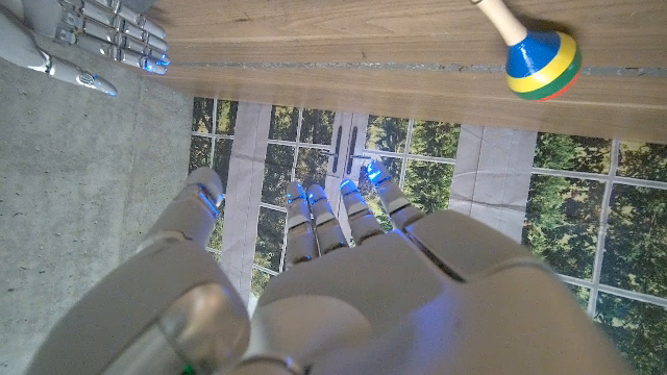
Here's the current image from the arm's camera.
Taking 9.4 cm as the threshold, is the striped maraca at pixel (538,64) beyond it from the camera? yes
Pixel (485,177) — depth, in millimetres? 540 mm
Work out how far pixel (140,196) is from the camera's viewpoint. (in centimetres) 81.6 cm
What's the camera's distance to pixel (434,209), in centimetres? 57.9 cm
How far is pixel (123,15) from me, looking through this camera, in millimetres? 310 mm
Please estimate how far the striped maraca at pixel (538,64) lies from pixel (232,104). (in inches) 33.1 in
